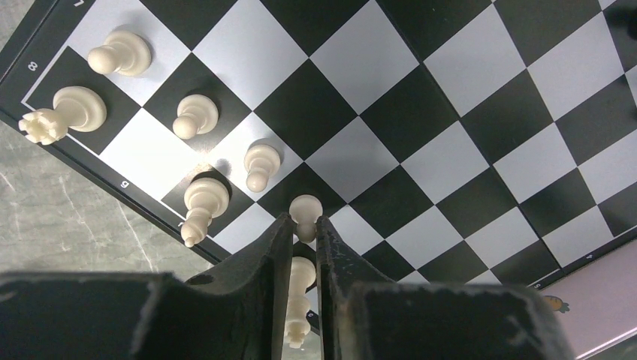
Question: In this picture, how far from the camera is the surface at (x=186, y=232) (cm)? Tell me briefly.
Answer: Approximately 12.2 cm.

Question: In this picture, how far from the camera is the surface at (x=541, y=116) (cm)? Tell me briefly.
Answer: Approximately 14.4 cm.

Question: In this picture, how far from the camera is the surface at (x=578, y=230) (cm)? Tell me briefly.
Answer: Approximately 17.9 cm.

